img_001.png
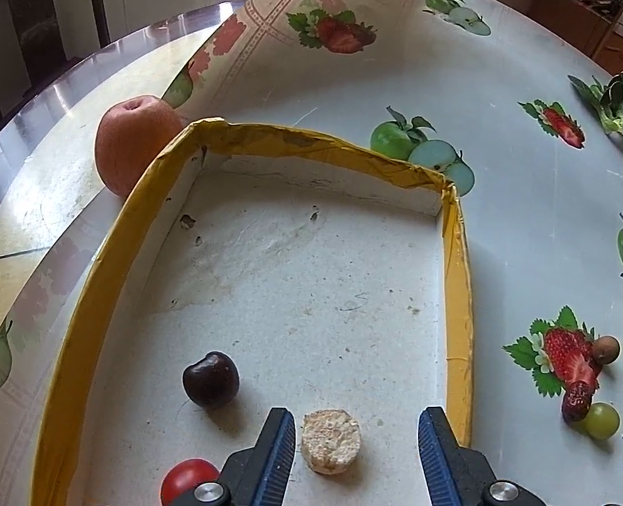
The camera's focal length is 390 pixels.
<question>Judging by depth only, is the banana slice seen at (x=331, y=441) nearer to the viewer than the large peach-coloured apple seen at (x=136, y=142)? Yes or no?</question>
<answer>Yes.</answer>
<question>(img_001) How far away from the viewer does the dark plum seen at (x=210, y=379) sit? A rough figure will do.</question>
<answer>~173 millimetres.</answer>
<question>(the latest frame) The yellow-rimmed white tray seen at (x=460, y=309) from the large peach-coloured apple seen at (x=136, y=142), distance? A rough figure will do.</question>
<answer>~224 millimetres.</answer>
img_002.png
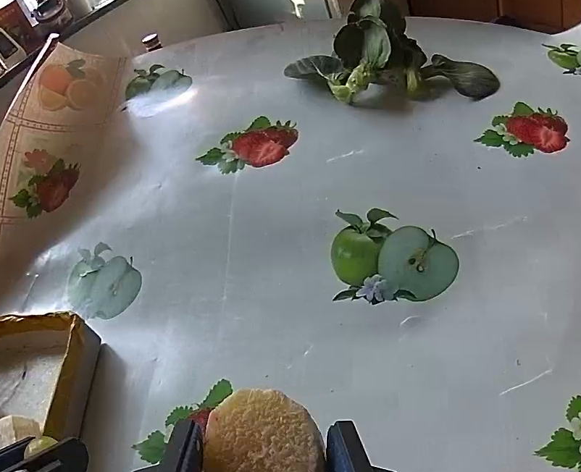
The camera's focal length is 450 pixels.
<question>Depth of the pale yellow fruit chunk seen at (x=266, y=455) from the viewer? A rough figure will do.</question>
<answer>~104 millimetres.</answer>
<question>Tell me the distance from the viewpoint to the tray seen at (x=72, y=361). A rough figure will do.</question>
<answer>~291 millimetres.</answer>
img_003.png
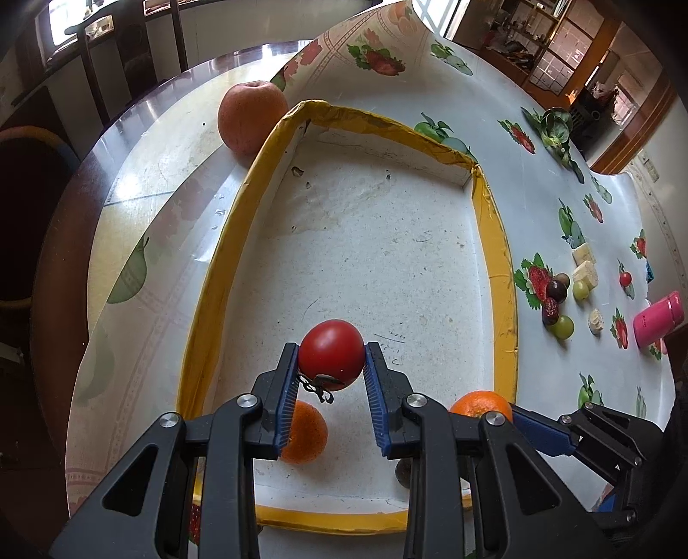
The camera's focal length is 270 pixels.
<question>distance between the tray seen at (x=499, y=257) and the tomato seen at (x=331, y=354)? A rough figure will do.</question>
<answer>~160 millimetres.</answer>
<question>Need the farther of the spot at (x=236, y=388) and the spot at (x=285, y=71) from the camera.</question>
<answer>The spot at (x=285, y=71).</answer>
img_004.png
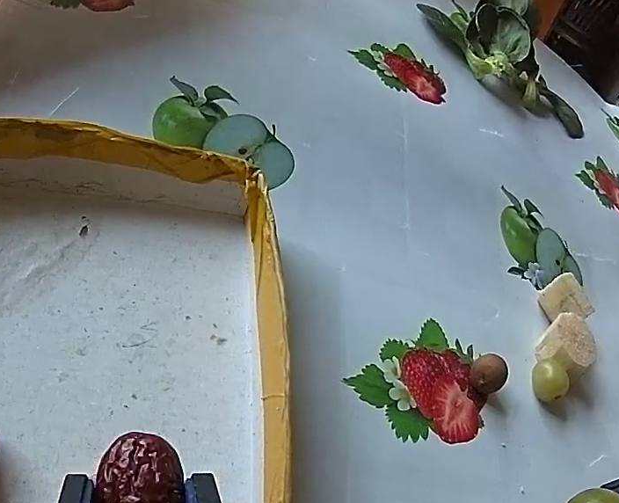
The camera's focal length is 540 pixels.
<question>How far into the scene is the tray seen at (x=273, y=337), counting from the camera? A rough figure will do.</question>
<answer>~227 millimetres.</answer>
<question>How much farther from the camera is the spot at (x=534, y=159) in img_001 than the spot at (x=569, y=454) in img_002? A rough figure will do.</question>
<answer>131 millimetres.</answer>
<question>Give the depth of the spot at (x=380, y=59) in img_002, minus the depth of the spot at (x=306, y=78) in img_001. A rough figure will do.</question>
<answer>87 millimetres.</answer>
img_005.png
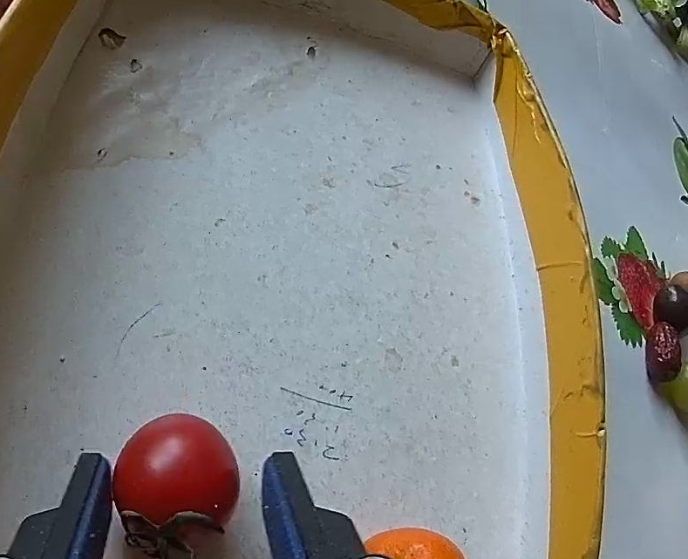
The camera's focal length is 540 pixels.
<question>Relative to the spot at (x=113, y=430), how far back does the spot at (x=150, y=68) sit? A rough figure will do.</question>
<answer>~57 millimetres.</answer>
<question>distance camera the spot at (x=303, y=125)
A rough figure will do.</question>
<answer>~200 millimetres.</answer>
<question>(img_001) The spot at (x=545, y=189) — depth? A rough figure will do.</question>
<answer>~302 millimetres.</answer>
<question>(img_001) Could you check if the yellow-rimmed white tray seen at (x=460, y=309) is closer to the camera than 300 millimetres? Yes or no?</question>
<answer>Yes.</answer>
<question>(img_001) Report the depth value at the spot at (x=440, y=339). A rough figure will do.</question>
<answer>~214 millimetres.</answer>
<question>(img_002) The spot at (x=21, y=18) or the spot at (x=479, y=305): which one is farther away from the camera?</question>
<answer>The spot at (x=21, y=18).</answer>
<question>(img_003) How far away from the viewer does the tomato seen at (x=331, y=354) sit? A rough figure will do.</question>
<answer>~105 millimetres.</answer>
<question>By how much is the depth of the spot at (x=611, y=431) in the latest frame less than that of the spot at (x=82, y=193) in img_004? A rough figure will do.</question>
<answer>69 millimetres.</answer>
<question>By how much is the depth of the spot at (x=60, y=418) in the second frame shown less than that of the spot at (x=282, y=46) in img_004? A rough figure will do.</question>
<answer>133 millimetres.</answer>
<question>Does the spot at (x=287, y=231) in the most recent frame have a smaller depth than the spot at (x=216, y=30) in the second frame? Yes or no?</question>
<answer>Yes.</answer>
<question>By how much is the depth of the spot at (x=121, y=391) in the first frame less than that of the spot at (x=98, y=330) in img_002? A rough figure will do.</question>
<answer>166 millimetres.</answer>
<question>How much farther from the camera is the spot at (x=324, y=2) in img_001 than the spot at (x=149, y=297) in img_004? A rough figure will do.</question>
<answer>101 millimetres.</answer>
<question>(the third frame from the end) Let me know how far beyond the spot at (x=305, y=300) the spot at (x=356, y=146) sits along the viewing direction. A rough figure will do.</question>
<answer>~61 millimetres.</answer>
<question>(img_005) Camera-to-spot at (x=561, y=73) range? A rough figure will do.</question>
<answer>~303 millimetres.</answer>
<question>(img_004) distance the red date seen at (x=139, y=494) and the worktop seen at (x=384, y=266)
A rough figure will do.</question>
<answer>~243 millimetres.</answer>
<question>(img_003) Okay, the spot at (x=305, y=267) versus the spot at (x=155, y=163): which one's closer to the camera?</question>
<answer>The spot at (x=305, y=267).</answer>
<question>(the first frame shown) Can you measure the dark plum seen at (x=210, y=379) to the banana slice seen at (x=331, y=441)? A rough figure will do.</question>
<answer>~65 millimetres.</answer>
